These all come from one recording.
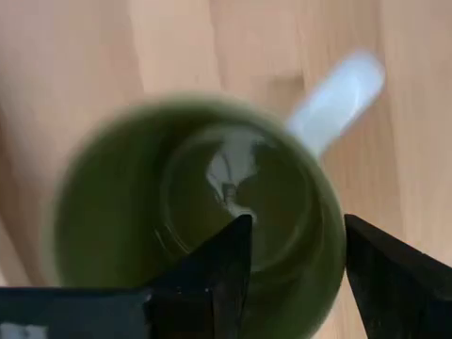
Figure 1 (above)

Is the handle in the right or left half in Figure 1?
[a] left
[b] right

b

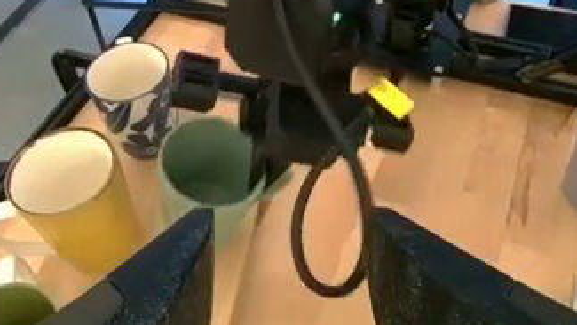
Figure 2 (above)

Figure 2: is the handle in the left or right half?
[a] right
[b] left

b

